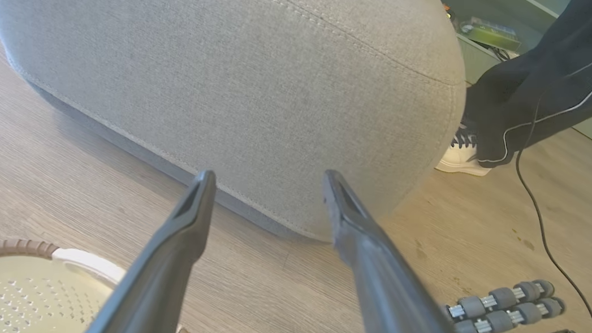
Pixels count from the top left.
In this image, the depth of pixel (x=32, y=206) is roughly 339 millimeters.
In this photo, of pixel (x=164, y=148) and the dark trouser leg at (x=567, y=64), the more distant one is the dark trouser leg at (x=567, y=64).
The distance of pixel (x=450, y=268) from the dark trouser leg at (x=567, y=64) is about 490 millimeters.
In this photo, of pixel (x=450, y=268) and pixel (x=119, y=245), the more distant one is pixel (x=450, y=268).
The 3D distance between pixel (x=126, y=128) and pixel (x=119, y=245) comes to 160 millimeters.
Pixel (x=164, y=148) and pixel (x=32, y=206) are 205 millimeters apart.
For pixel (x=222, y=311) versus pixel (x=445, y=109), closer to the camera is pixel (x=445, y=109).
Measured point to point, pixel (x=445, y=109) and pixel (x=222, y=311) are 352 millimeters apart.
